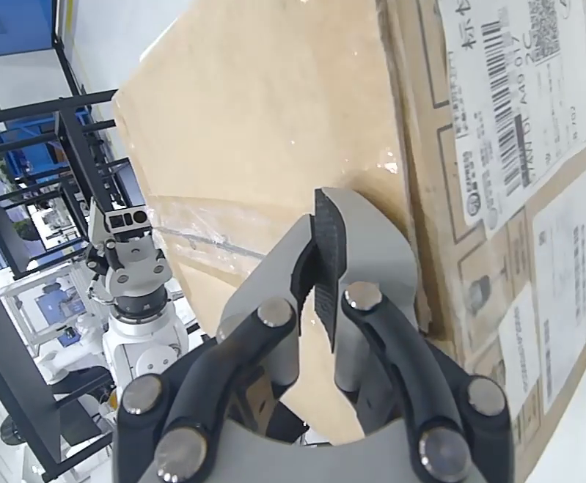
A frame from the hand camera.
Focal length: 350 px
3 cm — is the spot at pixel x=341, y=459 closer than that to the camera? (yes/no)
no
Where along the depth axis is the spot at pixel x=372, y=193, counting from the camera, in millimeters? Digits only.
121
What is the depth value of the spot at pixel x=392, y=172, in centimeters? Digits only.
12
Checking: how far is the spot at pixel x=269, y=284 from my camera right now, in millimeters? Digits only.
94
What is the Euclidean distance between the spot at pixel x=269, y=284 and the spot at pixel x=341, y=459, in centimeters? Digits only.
4
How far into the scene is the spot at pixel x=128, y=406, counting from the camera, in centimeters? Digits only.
7
